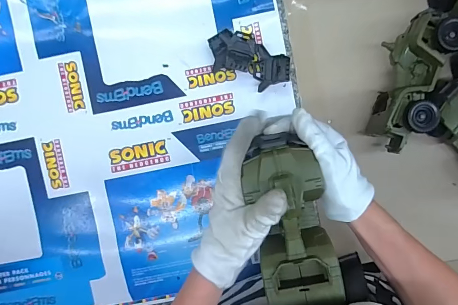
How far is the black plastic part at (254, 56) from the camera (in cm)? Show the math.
Edge pixels: (208, 43), (289, 79)
Physical span: about 13.8 cm
Apparent span = sqrt((289 - 208)^2 + (79 - 43)^2) = 89 px
Focal length: about 330 px
Depth = focal length * physical span / apparent span = 330 * 13.8 / 89 = 51.2 cm
